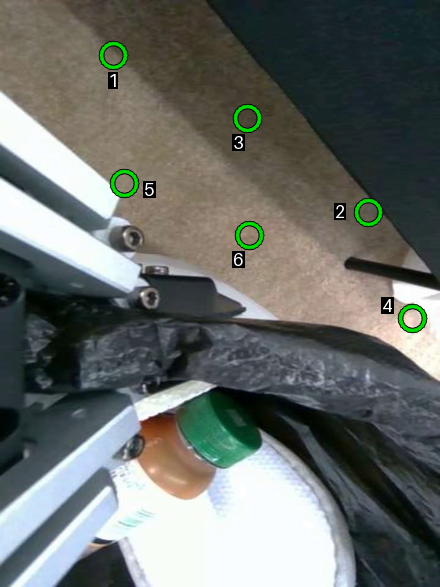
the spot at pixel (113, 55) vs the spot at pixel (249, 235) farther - the spot at pixel (249, 235)
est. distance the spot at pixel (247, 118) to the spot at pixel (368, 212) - 247 millimeters
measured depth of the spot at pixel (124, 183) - 399 millimeters
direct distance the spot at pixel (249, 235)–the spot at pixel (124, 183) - 169 millimeters
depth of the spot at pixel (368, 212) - 565 millimeters
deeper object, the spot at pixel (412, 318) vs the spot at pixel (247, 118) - the spot at pixel (412, 318)
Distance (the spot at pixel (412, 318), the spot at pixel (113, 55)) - 663 millimeters
